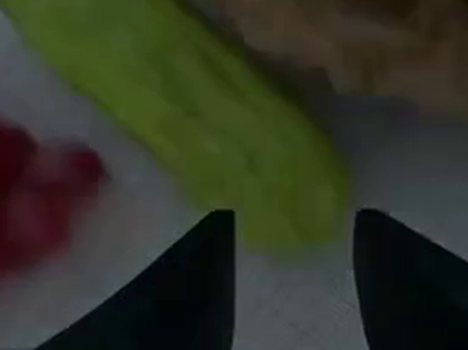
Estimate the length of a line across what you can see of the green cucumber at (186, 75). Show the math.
Real size: about 3.6 cm
Opposite edges: (131, 134), (221, 39)
Size in pixels = sqrt((221 - 131)^2 + (134 - 39)^2) = 131 px
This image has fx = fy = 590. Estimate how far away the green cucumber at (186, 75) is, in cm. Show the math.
Distance = focal length * real size / size in pixels = 590 * 3.6 / 131 = 16.2 cm
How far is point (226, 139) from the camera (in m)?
0.157
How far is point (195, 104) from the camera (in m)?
0.158
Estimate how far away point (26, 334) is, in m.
0.176
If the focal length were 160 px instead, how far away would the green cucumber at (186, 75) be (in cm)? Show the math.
Distance = focal length * real size / size in pixels = 160 * 3.6 / 131 = 4.4 cm
